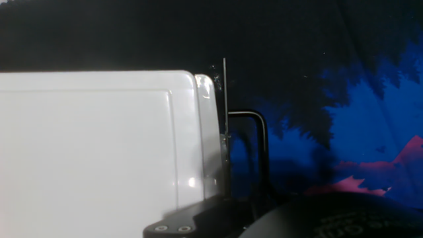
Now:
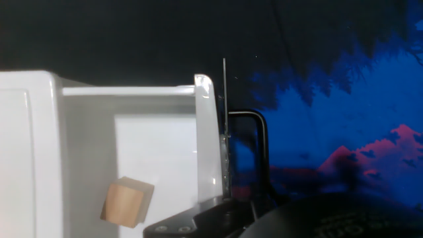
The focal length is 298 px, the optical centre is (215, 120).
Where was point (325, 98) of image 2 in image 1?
[396, 90]
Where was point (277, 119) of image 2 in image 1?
[350, 115]
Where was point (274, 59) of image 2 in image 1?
[343, 54]
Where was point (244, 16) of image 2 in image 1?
[310, 14]
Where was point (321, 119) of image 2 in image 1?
[393, 111]
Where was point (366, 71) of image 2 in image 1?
out of view
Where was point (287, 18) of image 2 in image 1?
[352, 12]
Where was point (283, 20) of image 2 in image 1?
[349, 15]
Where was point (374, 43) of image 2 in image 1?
out of view
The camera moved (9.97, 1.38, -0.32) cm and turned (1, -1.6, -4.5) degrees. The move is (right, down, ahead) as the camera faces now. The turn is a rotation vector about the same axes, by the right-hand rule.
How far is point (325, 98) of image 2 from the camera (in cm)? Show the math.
Same point in image 1: (396, 90)
Lens distortion: small
With the camera's turn undone = (396, 90) rotated by (-1, 1.6, 4.5) degrees = (409, 110)
Shift in x = 409 − 325 = 84 px
Pixels from centre = 409 − 215 = 194 px
Depth = (focal length × move right − pixels from centre × move ahead) ÷ shift = (298 × 9.97 − 194 × (-0.32)) ÷ 84 = (2971.06 − (-62.08)) ÷ 84 = 3033.14 ÷ 84 = 36.1 cm
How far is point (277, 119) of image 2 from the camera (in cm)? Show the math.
Same point in image 1: (350, 115)
Lens distortion: small
With the camera's turn undone = (350, 115) rotated by (-1, 1.6, 4.5) degrees = (360, 131)
Shift in x = 360 − 277 = 83 px
Pixels from centre = 360 − 215 = 145 px
Depth = (focal length × move right − pixels from centre × move ahead) ÷ shift = (298 × 9.97 − 145 × (-0.32)) ÷ 83 = (2971.06 − (-46.4)) ÷ 83 = 3017.46 ÷ 83 = 36.4 cm
